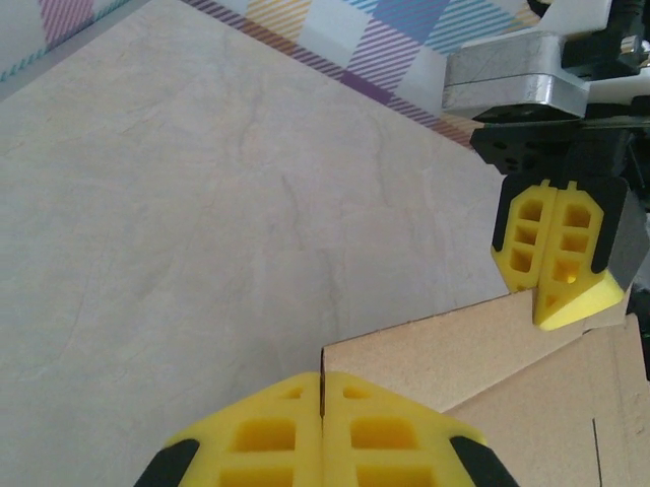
The point at (496, 26) is at a depth of 55.5 cm.
Of the point at (117, 102) and the point at (337, 439), the one farther from the camera is the point at (117, 102).
The depth of the point at (626, 270) is 17.2 cm.
The depth at the point at (341, 305) is 35.4 cm.
The range from the camera to the point at (199, 59) is 48.1 cm.
The real-world distance between the point at (117, 102) and the point at (337, 439) is approximately 41.9 cm.
The photo places the point at (388, 323) at a depth of 36.4 cm.
